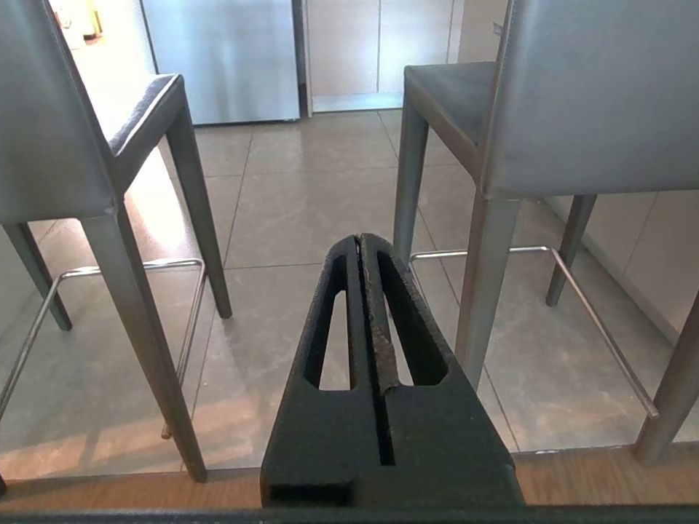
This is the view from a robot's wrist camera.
From where the picture was taken, the point at (91, 502) is about 30.3 inches away.
The distance of the point at (63, 122) from the point at (91, 276) is about 37.4 inches.
The point at (63, 122) appears at a camera distance of 16.6 inches.
The camera sees the point at (570, 307) at a depth of 44.9 inches.
The camera is separated from the point at (505, 156) by 18.6 inches.
From the point at (91, 502) to the point at (505, 156) it is 32.8 inches.
By my estimate, the point at (244, 258) is 51.3 inches from the camera.
The distance between the lens and the point at (91, 276) is 49.1 inches.
